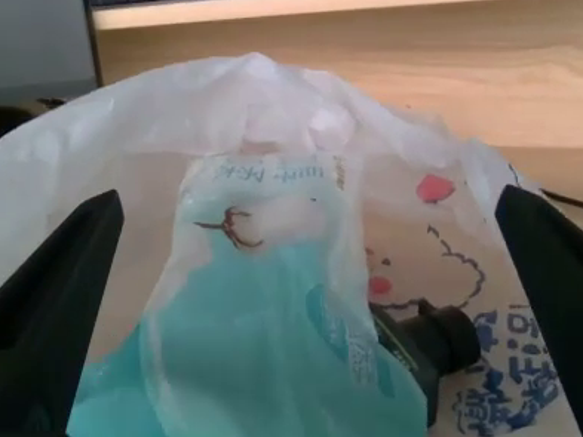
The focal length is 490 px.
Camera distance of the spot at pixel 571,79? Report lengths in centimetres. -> Approximately 48 cm.
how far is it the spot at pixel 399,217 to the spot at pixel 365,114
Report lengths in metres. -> Approximately 0.08 m.
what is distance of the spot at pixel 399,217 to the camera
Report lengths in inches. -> Approximately 13 in.
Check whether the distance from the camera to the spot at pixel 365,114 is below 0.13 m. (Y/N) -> N.
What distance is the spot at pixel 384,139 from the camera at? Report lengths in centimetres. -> Approximately 30 cm.
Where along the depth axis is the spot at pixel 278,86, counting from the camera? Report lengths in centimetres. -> Approximately 29 cm.
